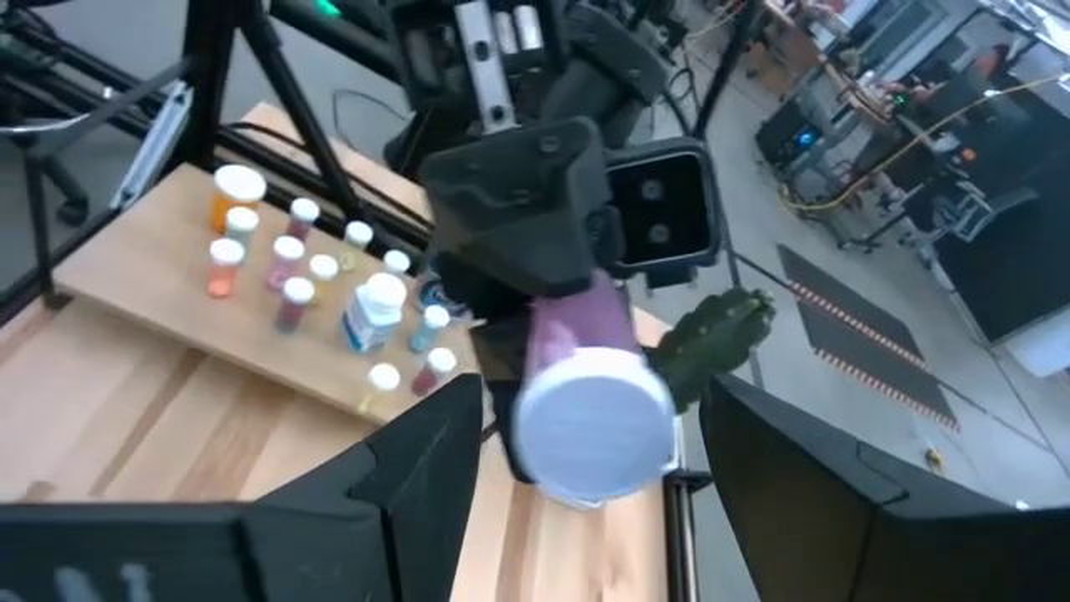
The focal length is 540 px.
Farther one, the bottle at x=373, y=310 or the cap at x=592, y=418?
The bottle.

